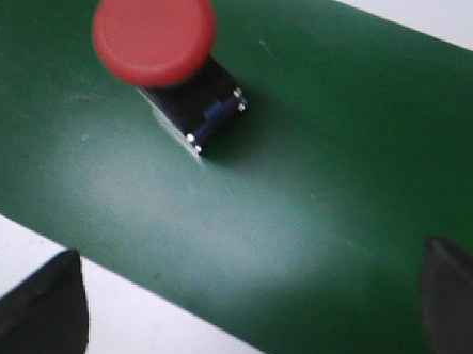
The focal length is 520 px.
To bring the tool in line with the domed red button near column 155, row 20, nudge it left.
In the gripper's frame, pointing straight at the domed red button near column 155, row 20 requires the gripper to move up.
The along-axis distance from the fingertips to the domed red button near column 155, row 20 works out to 5.4 centimetres.
